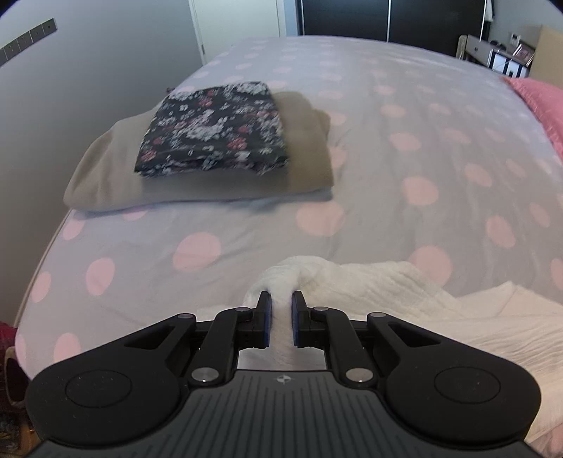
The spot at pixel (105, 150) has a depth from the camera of 18.0 inches.
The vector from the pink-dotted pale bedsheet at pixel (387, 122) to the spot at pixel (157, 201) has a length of 20.5 inches.
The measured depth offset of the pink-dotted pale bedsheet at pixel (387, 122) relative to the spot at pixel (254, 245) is 7.0 inches.
